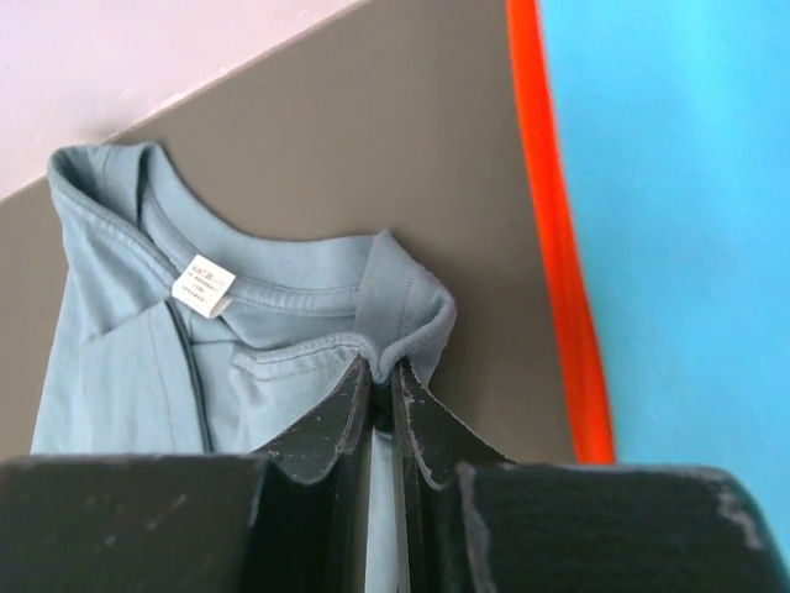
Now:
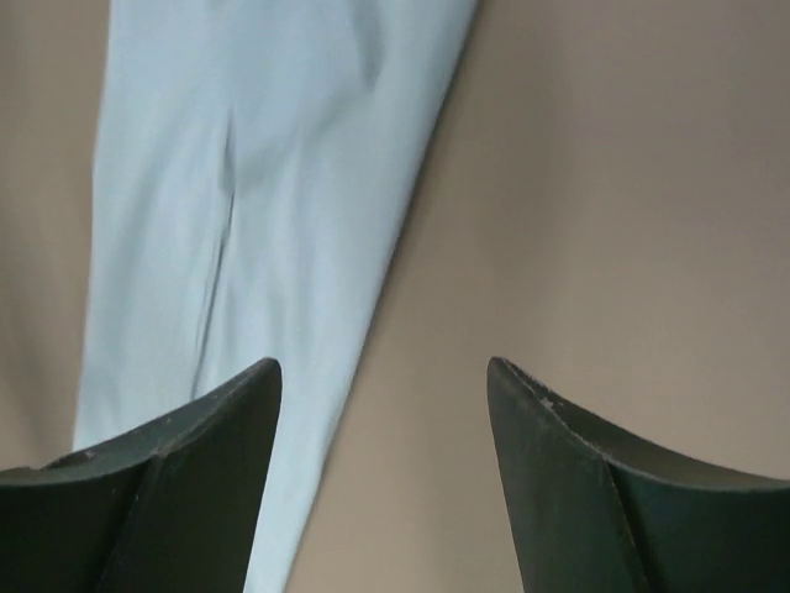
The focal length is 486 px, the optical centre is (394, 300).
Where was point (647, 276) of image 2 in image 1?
out of view
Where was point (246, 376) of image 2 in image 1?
on the gripper
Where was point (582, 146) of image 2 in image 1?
out of view
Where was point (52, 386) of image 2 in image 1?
out of view
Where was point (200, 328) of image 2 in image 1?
out of view
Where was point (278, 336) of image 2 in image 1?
out of view
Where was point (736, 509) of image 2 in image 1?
on the gripper
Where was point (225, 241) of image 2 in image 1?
out of view
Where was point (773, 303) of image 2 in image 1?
out of view
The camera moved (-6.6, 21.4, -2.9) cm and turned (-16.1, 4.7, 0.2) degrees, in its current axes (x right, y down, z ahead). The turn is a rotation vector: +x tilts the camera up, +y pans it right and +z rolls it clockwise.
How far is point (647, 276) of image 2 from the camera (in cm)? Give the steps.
In image 1: out of view, so can't triangulate
Depth ~ 23.1 cm
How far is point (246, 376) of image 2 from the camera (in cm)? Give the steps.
In image 1: it moves with the camera, so can't triangulate
Depth ~ 12.4 cm
